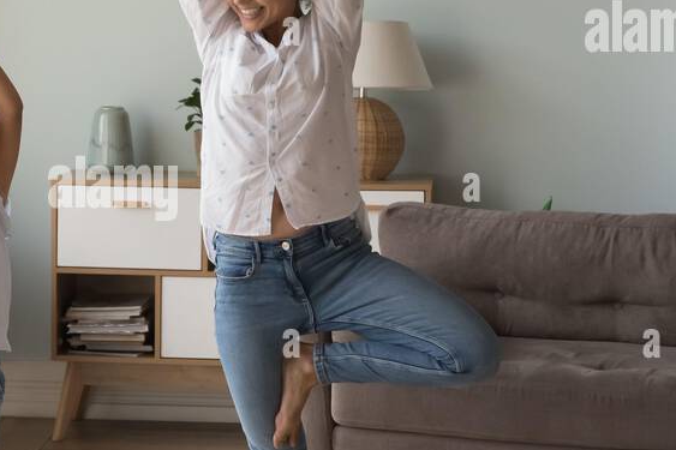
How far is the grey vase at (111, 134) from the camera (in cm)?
522.3
